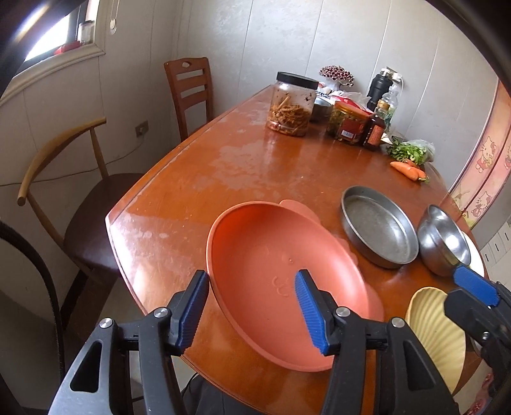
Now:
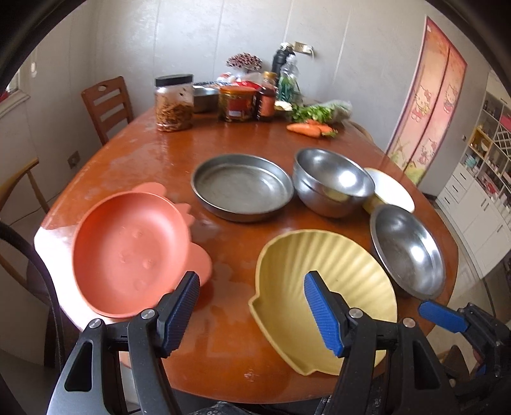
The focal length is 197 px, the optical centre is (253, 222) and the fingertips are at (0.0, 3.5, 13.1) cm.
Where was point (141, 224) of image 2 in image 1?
[292, 248]
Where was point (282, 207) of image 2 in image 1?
[412, 259]
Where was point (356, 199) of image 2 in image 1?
[460, 265]
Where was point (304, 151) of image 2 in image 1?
[431, 207]
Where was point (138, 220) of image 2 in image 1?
[288, 242]
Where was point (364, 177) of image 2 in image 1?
[464, 245]
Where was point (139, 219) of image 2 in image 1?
[289, 241]
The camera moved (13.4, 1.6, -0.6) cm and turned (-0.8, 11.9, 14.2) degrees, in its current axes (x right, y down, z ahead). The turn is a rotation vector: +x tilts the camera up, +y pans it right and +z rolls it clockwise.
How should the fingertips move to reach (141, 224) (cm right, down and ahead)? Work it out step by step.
Match in image 1: (292, 248)
Lens distortion: too large to triangulate
Estimated depth ≈ 20.4 cm
Right of the camera ≈ -13.1 cm
Down from the camera ≈ 0.2 cm
From the fingertips = (right, down, depth) - fingertips = (-13.1, 0.2, 20.4) - (0.0, 3.5, 13.1) = (-13.1, -3.3, 7.3) cm
If I closed now, would that point be between the fingertips? no
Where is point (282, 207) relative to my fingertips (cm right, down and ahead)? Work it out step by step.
Match in image 1: (412, 259)
Lens distortion: too large to triangulate
Estimated depth ≈ 23.9 cm
Right of the camera = (x - centre x) × depth / focal length = (282 - 253) × 23.9 / 197 = 3.5 cm
Down from the camera = (y - centre y) × depth / focal length = (207 - 222) × 23.9 / 197 = -1.8 cm
From the fingertips = (right, down, depth) - fingertips = (3.5, -1.8, 23.9) - (0.0, 3.5, 13.1) = (3.5, -5.3, 10.8) cm
If I closed now, would that point be between the fingertips? no
